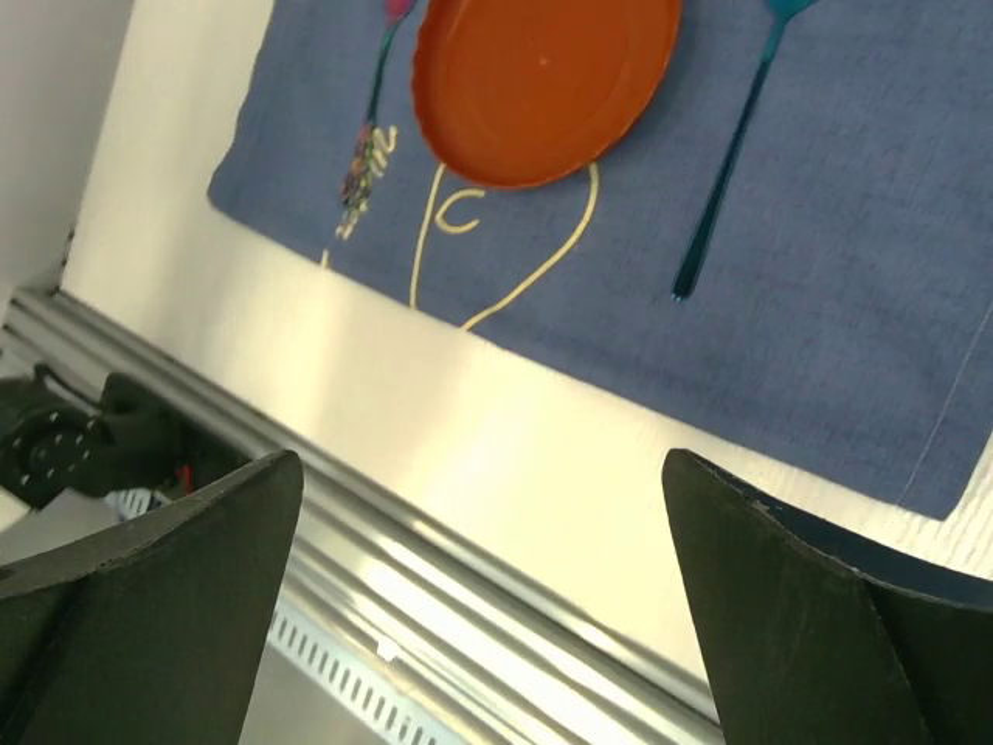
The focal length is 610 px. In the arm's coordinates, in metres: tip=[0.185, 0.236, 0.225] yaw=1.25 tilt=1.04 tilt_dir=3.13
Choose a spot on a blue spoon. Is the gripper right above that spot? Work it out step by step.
Blue spoon: pixel (685, 275)
Going straight down, the gripper lands at: (660, 445)
Error right in the picture ≈ 0.017 m
Error up in the picture ≈ 0.092 m
Picture right, in the arm's axes = (cos(yaw), sin(yaw)) = (cos(1.25), sin(1.25)) = (0.315, 0.949)
Picture up, in the arm's axes = (-sin(yaw), cos(yaw)) = (-0.949, 0.315)
Move = error right · picture right + error up · picture up = 0.017 · (0.315, 0.949) + 0.092 · (-0.949, 0.315) = (-0.082, 0.045) m
New position = tip + move = (0.185, 0.236) + (-0.082, 0.045) = (0.103, 0.281) m
Length of the move = √((-0.082)² + 0.045²) = 0.094 m
Lined up (within 0.02 m)? 0.094 ≥ 0.02, so no
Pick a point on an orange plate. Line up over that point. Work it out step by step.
Orange plate: pixel (529, 86)
Going straight down, the gripper lands at: (660, 445)
Error right in the picture ≈ -0.071 m
Error up in the picture ≈ 0.220 m
Picture right, in the arm's axes = (cos(yaw), sin(yaw)) = (cos(1.25), sin(1.25)) = (0.315, 0.949)
Picture up, in the arm's axes = (-sin(yaw), cos(yaw)) = (-0.949, 0.315)
Move = error right · picture right + error up · picture up = -0.071 · (0.315, 0.949) + 0.220 · (-0.949, 0.315) = (-0.231, 0.002) m
New position = tip + move = (0.185, 0.236) + (-0.231, 0.002) = (-0.046, 0.238) m
Length of the move = √((-0.231)² + 0.002²) = 0.231 m
Lined up already (within 0.02 m)? 0.231 ≥ 0.02, so no
